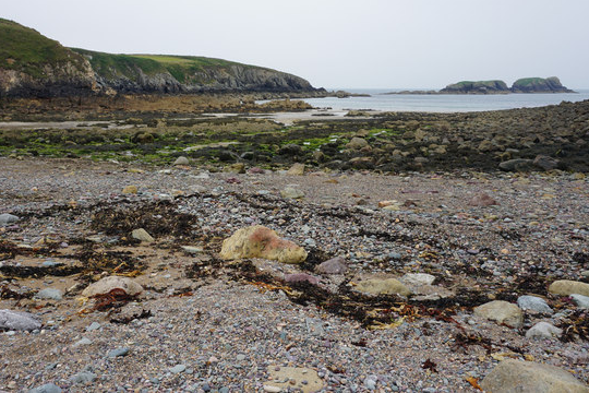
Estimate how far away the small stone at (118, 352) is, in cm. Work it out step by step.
Opposite edges: (107, 354), (129, 350)
Real size: about 22.5 cm
Size in pixels = sqrt((129 - 107)^2 + (354 - 350)^2) = 22 px
Focal length: about 370 px
Distance from the camera = focal length * real size / size in pixels = 370 * 22.5 / 22 = 378.4 cm
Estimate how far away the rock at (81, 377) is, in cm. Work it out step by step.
Opposite edges: (71, 377), (96, 377)
Real size: about 22.8 cm
Size in pixels = 96 - 71 = 25 px
Distance from the camera = focal length * real size / size in pixels = 370 * 22.8 / 25 = 337.4 cm
